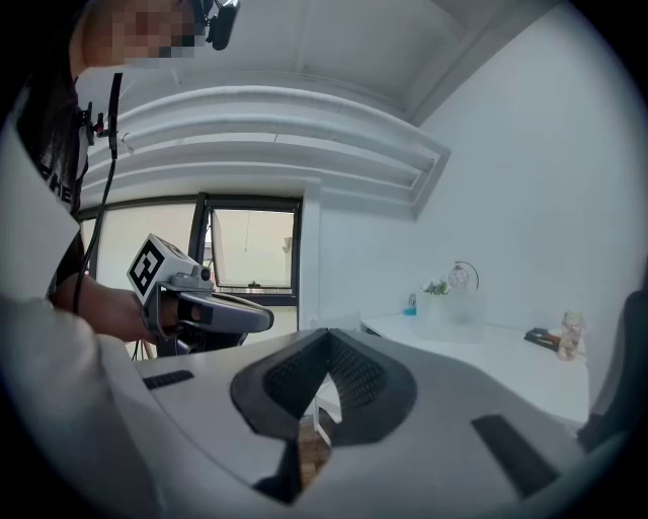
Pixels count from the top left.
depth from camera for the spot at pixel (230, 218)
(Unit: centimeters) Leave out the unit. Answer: 129.5
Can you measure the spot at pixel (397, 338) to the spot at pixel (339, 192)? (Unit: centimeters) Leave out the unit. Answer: 108.4
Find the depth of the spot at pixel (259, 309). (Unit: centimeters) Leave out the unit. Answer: 15.7
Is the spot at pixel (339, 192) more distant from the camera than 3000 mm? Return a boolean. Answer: False
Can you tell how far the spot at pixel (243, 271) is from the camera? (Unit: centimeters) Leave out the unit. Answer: 140.7
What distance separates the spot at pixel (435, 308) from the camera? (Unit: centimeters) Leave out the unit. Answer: 74.5
